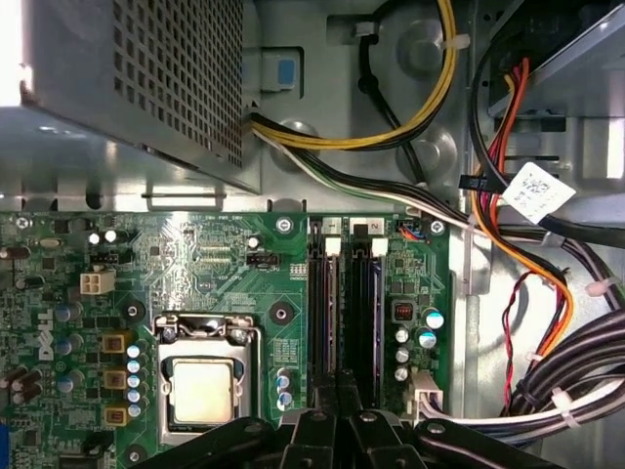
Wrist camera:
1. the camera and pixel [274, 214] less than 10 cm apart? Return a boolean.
False
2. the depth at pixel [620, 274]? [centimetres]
In this image, the depth of pixel [620, 274] is roughly 19.8 cm.
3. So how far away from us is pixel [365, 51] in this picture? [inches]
Seen from the camera, pixel [365, 51] lies at a depth of 7.5 in.
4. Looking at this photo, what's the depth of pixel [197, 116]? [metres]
The camera sees pixel [197, 116] at a depth of 0.106 m.
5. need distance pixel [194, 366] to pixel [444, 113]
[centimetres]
Straight-line distance, pixel [194, 366] to pixel [444, 113]: 17.4 cm.
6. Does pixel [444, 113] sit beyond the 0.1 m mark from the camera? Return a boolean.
True
